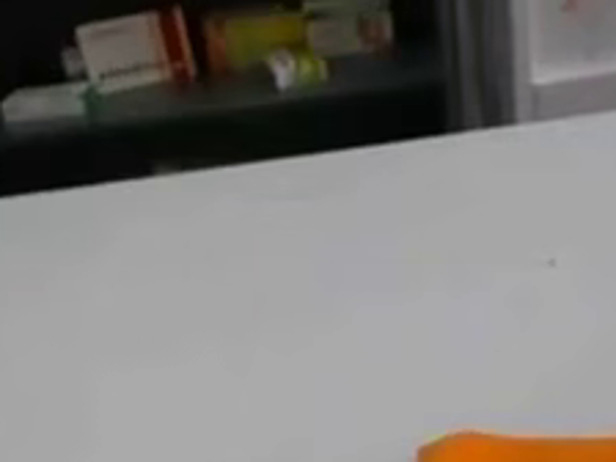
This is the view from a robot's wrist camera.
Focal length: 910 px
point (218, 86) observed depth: 151.8 centimeters
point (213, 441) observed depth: 25.3 centimeters
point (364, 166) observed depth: 37.7 centimeters
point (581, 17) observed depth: 133.9 centimeters
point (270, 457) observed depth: 24.3 centimeters
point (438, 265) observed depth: 30.6 centimeters
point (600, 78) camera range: 135.5 centimeters
